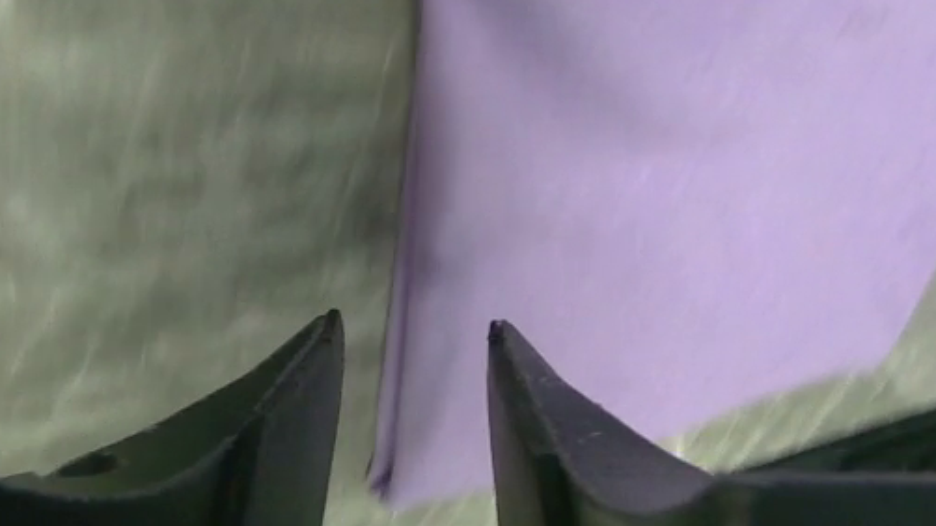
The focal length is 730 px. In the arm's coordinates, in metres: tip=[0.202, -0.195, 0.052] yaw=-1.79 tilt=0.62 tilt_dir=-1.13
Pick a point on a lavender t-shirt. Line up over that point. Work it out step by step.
Lavender t-shirt: pixel (688, 75)
Going straight down, the gripper lands at: (336, 244)
Offset right in the picture ≈ 0.101 m
Offset up in the picture ≈ 0.032 m
Picture right, in the arm's axes = (cos(yaw), sin(yaw)) = (cos(-1.79), sin(-1.79)) = (-0.217, -0.976)
Picture up, in the arm's axes = (-sin(yaw), cos(yaw)) = (0.976, -0.217)
Move = offset right × picture right + offset up × picture up = 0.101 × (-0.217, -0.976) + 0.032 × (0.976, -0.217) = (0.009, -0.106) m
New position = tip + move = (0.202, -0.195) + (0.009, -0.106) = (0.211, -0.301) m
Distance to move = √(0.009² + (-0.106)²) = 0.106 m
Lined up before moving (within 0.02 m)? 0.106 ≥ 0.02, so no
